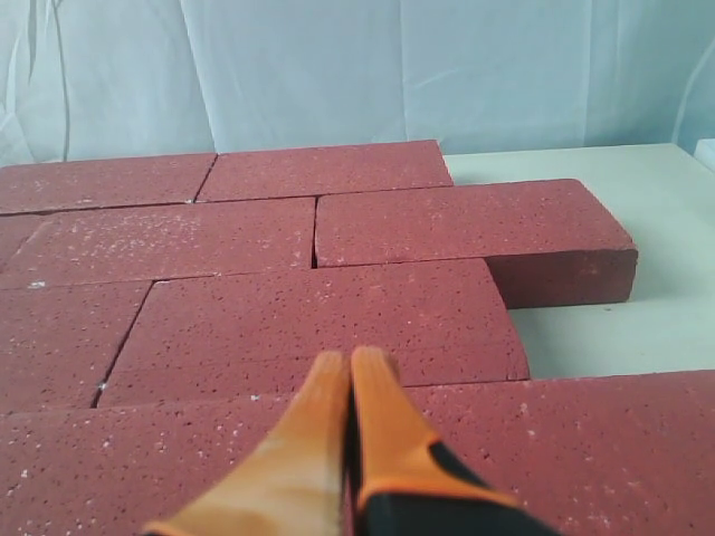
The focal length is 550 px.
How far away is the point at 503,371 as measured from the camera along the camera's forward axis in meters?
0.298

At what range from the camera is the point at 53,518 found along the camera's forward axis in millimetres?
241

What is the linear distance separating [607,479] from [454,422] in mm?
69

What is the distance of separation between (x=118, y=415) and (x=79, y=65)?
0.517m

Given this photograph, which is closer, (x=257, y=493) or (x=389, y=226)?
(x=257, y=493)

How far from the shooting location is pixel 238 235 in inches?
17.42

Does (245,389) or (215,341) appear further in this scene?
(215,341)

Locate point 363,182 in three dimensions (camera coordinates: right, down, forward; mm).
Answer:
(8, -58, 510)

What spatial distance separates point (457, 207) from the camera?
0.460 m

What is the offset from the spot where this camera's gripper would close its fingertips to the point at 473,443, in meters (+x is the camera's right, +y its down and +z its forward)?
(0.056, 0.062, 0.141)

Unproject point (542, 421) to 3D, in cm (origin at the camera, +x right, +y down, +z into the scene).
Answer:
(9.1, 8.6, 26.9)

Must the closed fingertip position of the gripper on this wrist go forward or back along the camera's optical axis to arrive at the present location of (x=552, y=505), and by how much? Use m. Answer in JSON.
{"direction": "forward", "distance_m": 0.113}

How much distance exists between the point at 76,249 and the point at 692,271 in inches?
19.31

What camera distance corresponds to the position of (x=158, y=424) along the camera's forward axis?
0.280m

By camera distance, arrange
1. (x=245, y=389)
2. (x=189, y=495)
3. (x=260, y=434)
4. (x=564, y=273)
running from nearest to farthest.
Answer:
(x=189, y=495) → (x=260, y=434) → (x=245, y=389) → (x=564, y=273)

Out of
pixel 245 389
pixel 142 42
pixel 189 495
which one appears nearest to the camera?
pixel 189 495

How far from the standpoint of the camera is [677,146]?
0.658m

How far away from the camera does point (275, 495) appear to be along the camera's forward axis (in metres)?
0.066

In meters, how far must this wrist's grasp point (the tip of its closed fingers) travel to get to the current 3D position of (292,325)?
0.225

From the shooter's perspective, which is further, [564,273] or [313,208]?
[313,208]

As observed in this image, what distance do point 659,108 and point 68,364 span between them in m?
0.683

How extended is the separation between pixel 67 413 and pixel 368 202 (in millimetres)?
275

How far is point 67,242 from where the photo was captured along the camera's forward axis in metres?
0.449

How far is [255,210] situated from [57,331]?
18.2 cm

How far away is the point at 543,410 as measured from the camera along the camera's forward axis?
0.275 metres

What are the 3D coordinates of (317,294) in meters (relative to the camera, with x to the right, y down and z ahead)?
(-0.025, 0.033, 0.367)

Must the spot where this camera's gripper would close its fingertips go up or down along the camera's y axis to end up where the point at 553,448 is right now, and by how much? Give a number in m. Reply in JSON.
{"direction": "down", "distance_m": 0.062}
